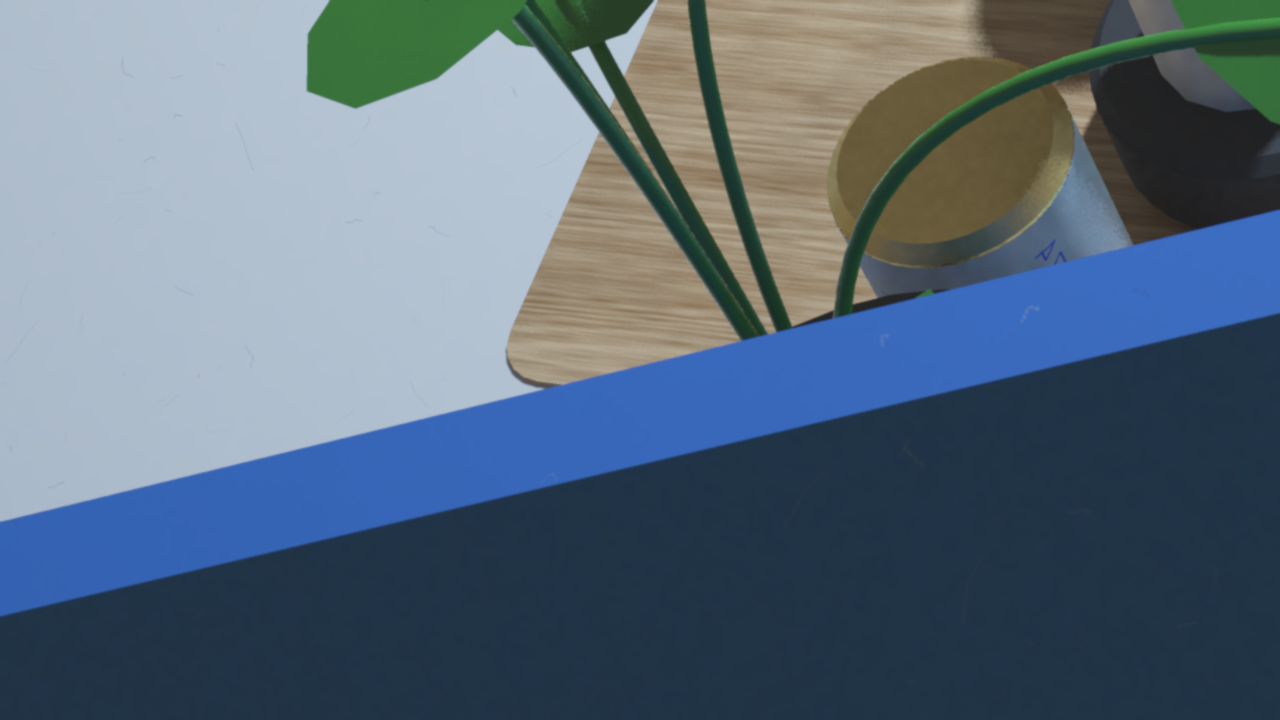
Input: The point at <1187, 67> — depth?
[1] 1200 millimetres
[2] 625 millimetres
Output: 1
Input: The point at <510, 256> — depth?
[1] 1325 millimetres
[2] 909 millimetres
[3] 1932 millimetres
[4] 623 millimetres
Output: 1
Input: The point at <699, 116> — depth?
[1] 3318 millimetres
[2] 2098 millimetres
[3] 839 millimetres
[4] 1327 millimetres
Output: 4
Input: The point at <1060, 243> — depth?
[1] 1116 millimetres
[2] 597 millimetres
Output: 1
Input: The point at <468, 72> — depth?
[1] 1375 millimetres
[2] 630 millimetres
Output: 1
Input: The point at <565, 69> — depth?
[1] 876 millimetres
[2] 453 millimetres
Output: 1
Input: I want to know how far the point at <1044, 158> is from the camera.
[1] 561 millimetres
[2] 789 millimetres
[3] 1557 millimetres
[4] 1108 millimetres
Output: 4
